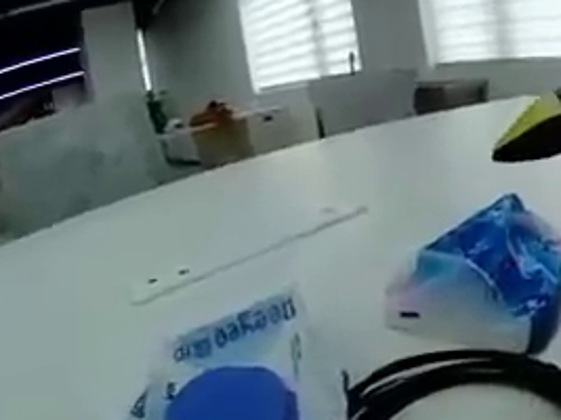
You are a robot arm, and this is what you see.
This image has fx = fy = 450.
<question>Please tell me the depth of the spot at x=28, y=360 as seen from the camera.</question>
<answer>About 33.1 cm</answer>
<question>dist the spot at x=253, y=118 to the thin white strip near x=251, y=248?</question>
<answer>About 296.7 cm</answer>
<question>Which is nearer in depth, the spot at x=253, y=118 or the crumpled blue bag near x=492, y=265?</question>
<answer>The crumpled blue bag near x=492, y=265</answer>
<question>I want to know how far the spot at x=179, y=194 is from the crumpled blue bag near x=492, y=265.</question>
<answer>About 70.1 cm</answer>
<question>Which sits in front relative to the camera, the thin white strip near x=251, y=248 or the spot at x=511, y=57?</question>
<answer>The thin white strip near x=251, y=248</answer>
